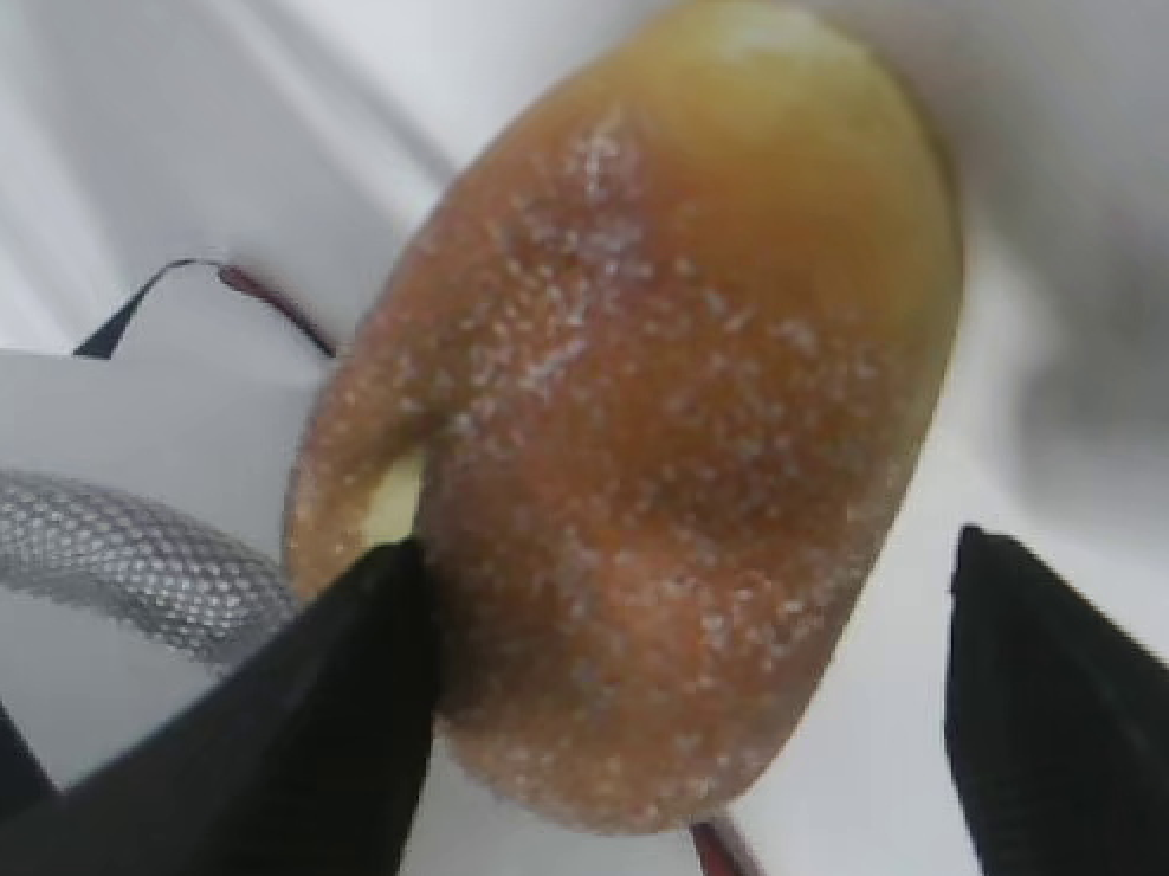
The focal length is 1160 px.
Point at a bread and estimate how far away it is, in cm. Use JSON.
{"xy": [651, 420], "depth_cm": 10.2}
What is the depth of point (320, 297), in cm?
26.9
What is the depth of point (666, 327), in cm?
10.0
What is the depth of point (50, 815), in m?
0.07
